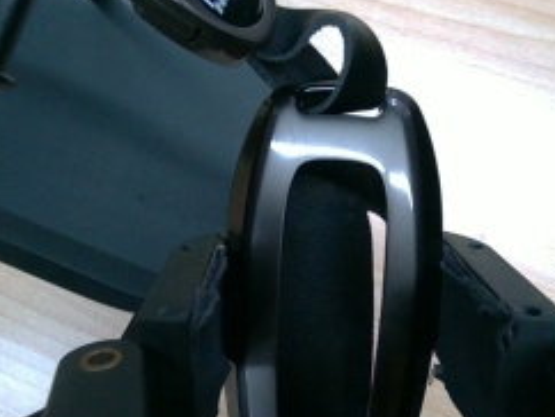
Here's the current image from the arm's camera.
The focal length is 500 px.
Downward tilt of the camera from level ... 85°
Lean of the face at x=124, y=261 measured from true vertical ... 90°
